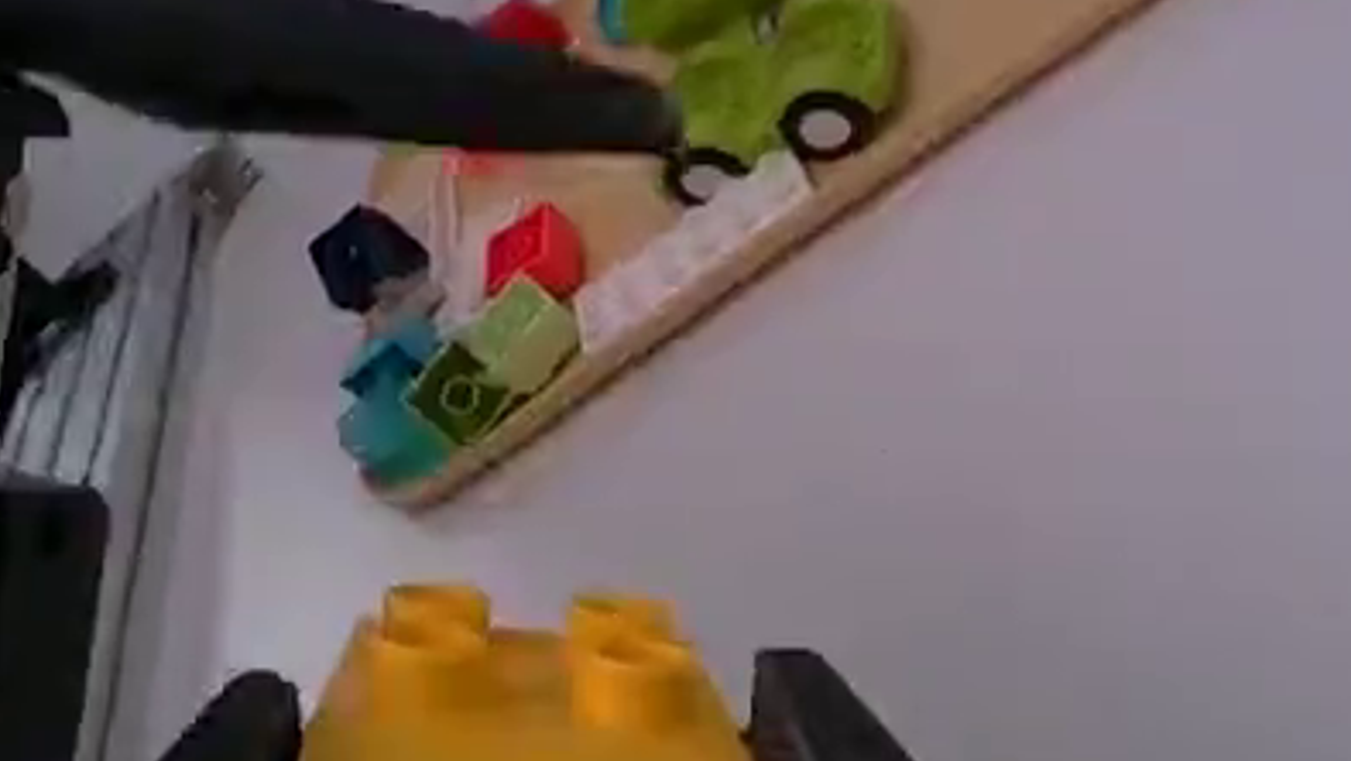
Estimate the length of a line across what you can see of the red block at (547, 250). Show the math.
Real size: about 3.7 cm
Opposite edges: (488, 250), (581, 250)
Apparent size = 581 - 488 = 93 px
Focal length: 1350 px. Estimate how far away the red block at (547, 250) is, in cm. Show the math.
Depth = focal length * real size / apparent size = 1350 * 3.7 / 93 = 53.7 cm
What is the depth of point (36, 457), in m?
0.709
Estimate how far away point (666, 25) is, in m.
0.513
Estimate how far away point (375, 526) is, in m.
0.512
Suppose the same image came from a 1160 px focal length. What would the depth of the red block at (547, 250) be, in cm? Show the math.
Depth = focal length * real size / apparent size = 1160 * 3.7 / 93 = 46.2 cm
